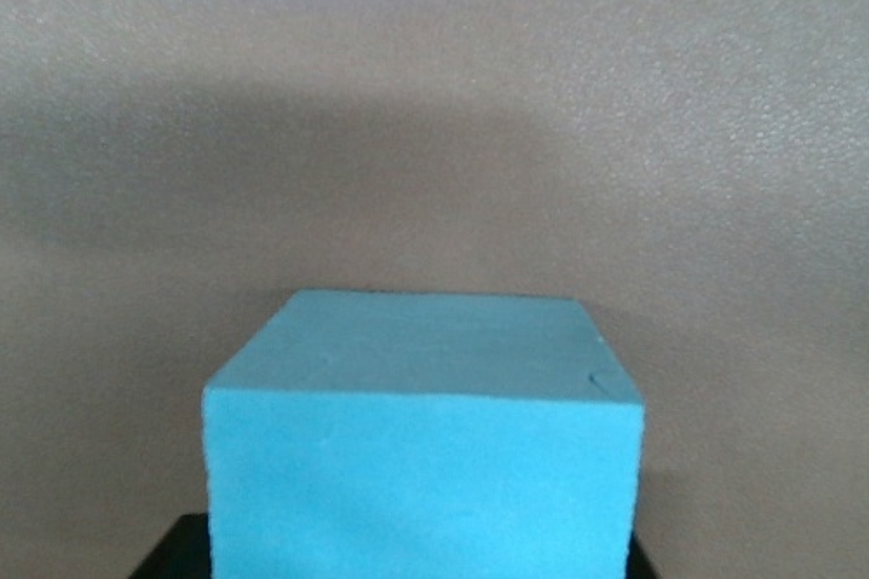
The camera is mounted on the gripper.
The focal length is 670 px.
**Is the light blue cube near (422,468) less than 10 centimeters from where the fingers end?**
Yes

